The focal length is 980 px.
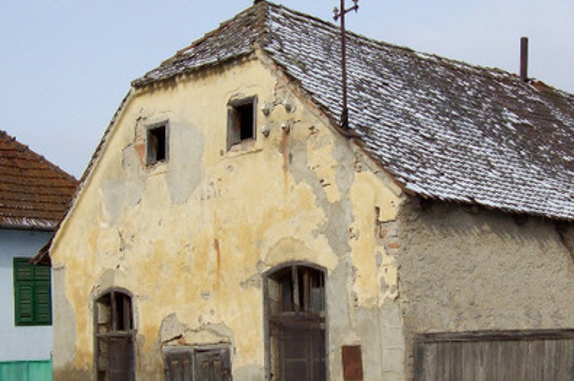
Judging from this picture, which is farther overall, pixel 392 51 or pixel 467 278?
pixel 392 51

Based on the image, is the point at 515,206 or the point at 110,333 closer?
the point at 515,206

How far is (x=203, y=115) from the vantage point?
12.9 meters

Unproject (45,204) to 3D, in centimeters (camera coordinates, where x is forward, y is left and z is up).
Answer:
(1998, 476, -30)

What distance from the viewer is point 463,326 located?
35.9 ft

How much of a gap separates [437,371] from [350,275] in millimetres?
1459

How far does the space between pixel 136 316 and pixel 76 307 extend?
1.47 m

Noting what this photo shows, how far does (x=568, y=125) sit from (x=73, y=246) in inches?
349

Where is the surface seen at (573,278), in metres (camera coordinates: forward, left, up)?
(12.50, -3.71, -1.14)

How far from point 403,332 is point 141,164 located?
16.7 ft

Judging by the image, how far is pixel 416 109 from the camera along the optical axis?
13.4m

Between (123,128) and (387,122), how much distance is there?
403cm

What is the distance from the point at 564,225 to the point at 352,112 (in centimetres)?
315

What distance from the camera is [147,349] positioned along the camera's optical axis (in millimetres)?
13359

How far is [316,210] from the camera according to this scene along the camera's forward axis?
1132cm

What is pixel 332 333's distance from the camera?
11010mm

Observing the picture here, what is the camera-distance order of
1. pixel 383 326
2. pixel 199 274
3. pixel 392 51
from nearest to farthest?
1. pixel 383 326
2. pixel 199 274
3. pixel 392 51

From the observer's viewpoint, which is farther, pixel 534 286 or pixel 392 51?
pixel 392 51

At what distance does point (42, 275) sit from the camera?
19.3 m

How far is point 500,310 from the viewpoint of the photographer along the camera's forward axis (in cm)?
1142

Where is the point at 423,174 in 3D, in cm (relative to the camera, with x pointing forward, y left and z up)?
(1094, -153, 18)

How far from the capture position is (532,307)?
1183cm

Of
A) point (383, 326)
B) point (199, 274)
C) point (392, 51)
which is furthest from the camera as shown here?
point (392, 51)
